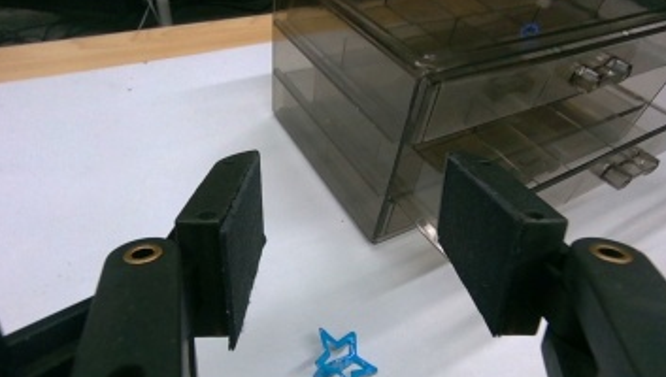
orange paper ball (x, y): no orange paper ball visible
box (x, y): (493,98)
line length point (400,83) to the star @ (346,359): 11.9 centimeters
